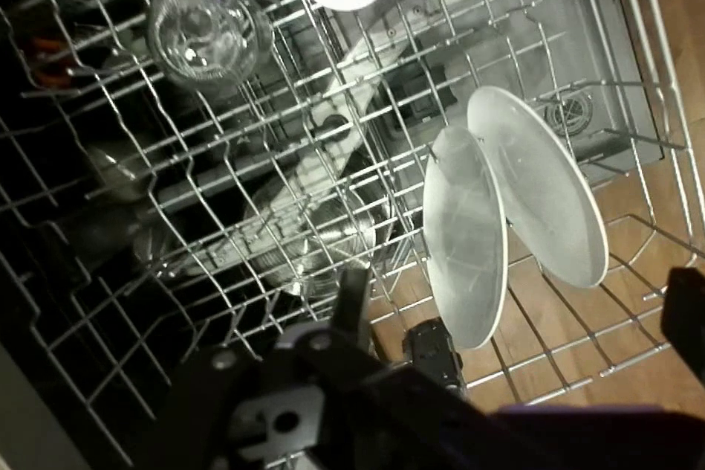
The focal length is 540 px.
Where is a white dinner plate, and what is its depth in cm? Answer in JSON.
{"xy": [552, 210], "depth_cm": 47.7}
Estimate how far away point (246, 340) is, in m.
0.60
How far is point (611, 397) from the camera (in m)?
1.39
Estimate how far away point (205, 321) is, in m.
0.60
